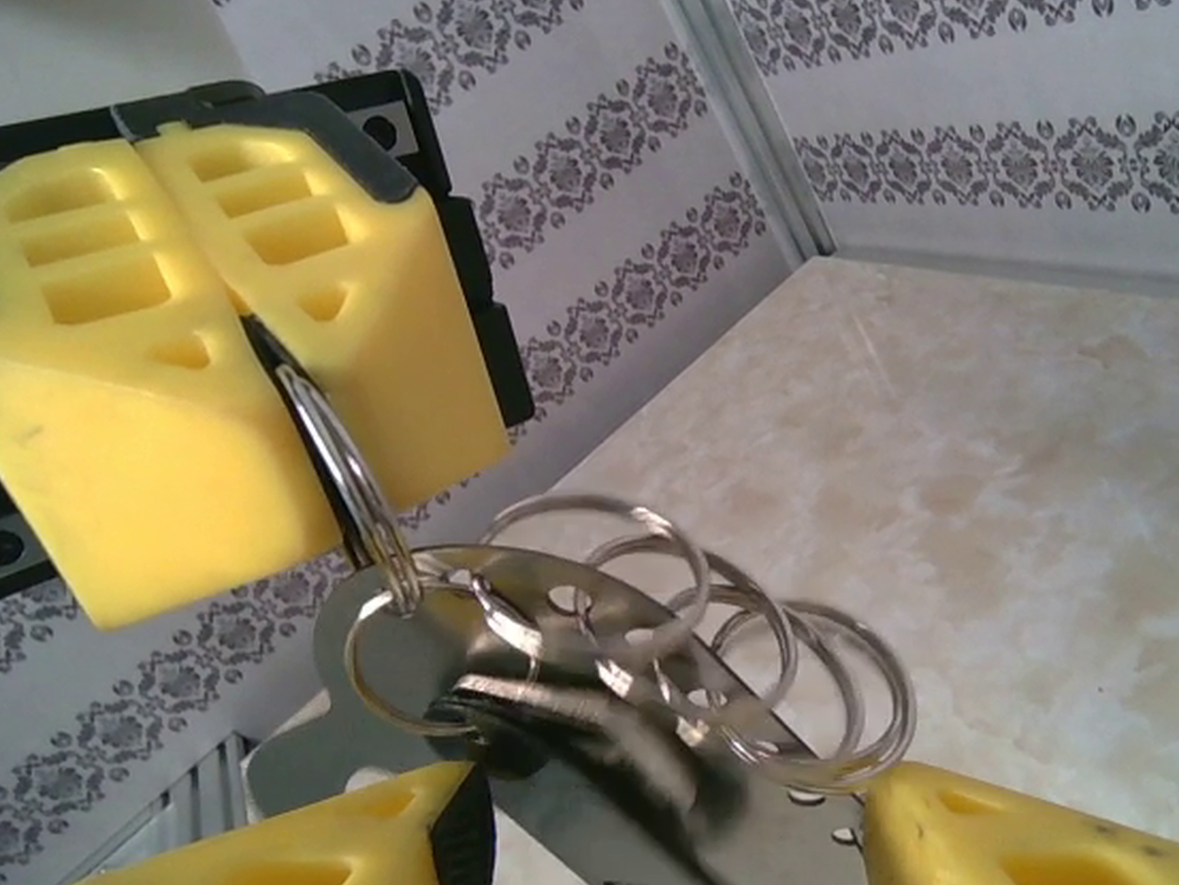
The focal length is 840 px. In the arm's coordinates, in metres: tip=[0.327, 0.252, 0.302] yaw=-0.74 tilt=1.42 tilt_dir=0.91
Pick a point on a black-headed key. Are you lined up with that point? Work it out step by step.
Black-headed key: at (502, 717)
Going straight down, the gripper lands: below the picture
Error right in the picture ≈ -0.023 m
Error up in the picture ≈ 0.016 m
Picture right, in the arm's axes = (cos(yaw), sin(yaw)) = (cos(-0.74), sin(-0.74)) = (0.738, -0.674)
Picture up, in the arm's axes = (-sin(yaw), cos(yaw)) = (0.674, 0.738)
Move = error right * picture right + error up * picture up = -0.023 * (0.738, -0.674) + 0.016 * (0.674, 0.738) = (-0.006, 0.027) m
Goal = tip + move = (0.327, 0.252) + (-0.006, 0.027) = (0.321, 0.279) m
Length of the move = sqrt((-0.006)^2 + 0.027^2) = 0.028 m
Lined up (within 0.02 m)? 0.028 >= 0.02, so no
